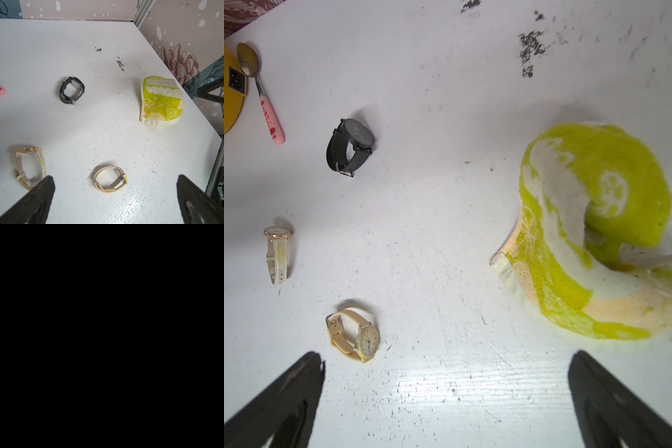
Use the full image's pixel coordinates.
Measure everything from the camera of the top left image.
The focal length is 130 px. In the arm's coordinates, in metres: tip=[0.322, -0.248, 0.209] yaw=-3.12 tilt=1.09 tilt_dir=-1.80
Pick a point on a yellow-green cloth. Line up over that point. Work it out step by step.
Yellow-green cloth: at (161, 101)
Spot straight below the gripper: (70, 189)
Gap right in the picture ~ 0.214 m
Gap up in the picture ~ 0.214 m
Picture right, in the arm's axes = (cos(yaw), sin(yaw)) = (cos(-3.12), sin(-3.12)) = (-1.000, -0.022)
Picture up, in the arm's axes = (-sin(yaw), cos(yaw)) = (0.022, -1.000)
Move = gap right * picture right + gap up * picture up = 0.214 * (-1.000, -0.022) + 0.214 * (0.022, -1.000) = (-0.209, -0.219) m
New position = tip + move = (0.322, -0.248) + (-0.209, -0.219) = (0.113, -0.467) m
Length of the move = sqrt((-0.209)**2 + (-0.219)**2) = 0.303 m
Lined up before the move (within 0.02 m)? 0.303 >= 0.02, so no
